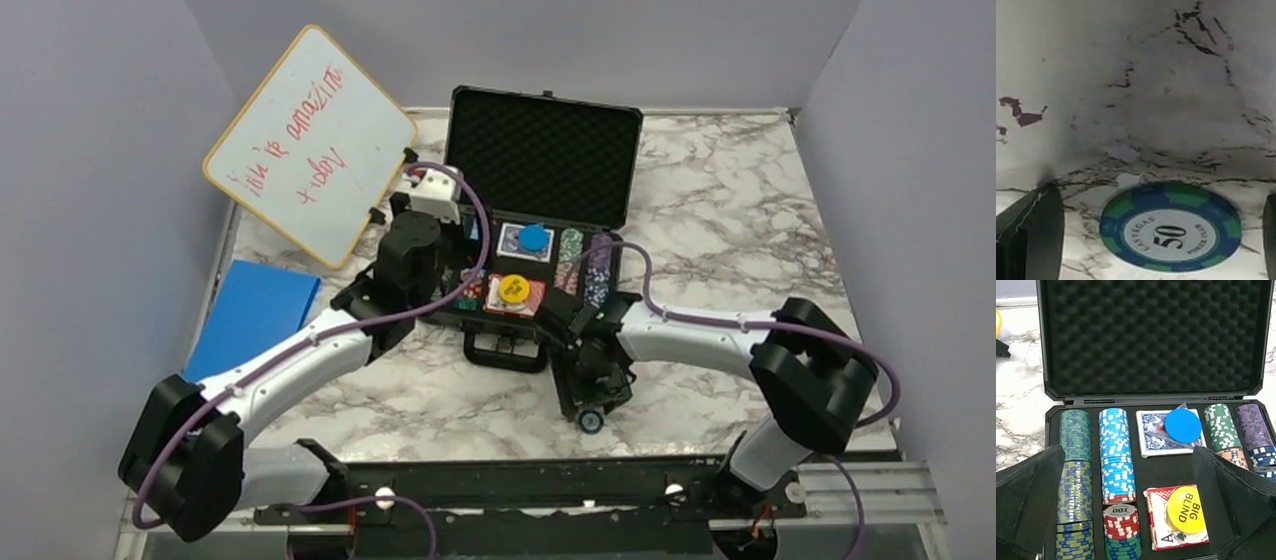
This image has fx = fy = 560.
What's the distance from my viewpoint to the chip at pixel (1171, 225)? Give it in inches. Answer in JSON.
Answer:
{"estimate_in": 6}
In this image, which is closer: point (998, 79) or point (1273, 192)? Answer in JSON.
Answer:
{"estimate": "point (998, 79)"}
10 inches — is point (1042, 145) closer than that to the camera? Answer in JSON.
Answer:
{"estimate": true}
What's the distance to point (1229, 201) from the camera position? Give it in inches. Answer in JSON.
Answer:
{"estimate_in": 6}
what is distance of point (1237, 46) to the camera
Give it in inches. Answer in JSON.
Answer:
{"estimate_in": 4}
